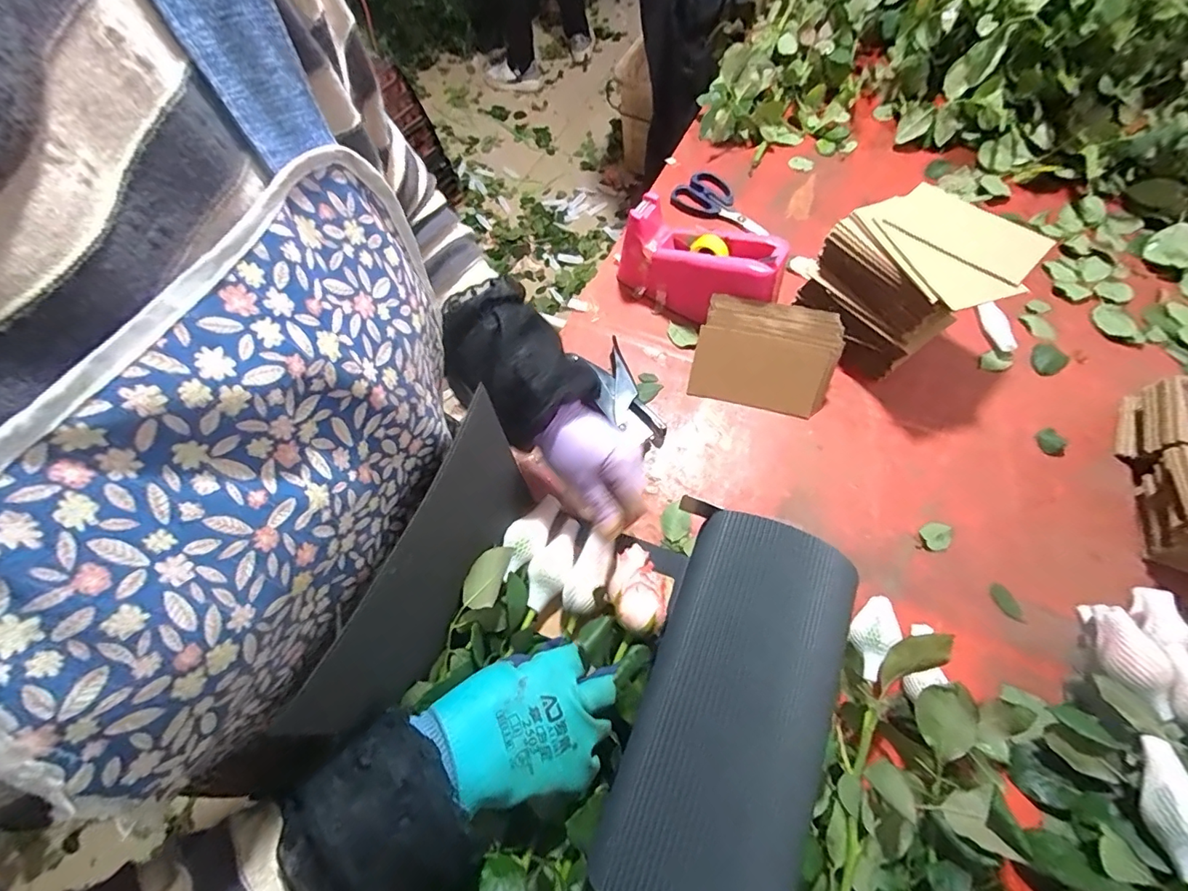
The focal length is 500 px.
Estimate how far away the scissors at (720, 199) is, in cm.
71.4
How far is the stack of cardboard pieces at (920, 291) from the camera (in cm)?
54.9
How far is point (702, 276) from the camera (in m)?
0.57
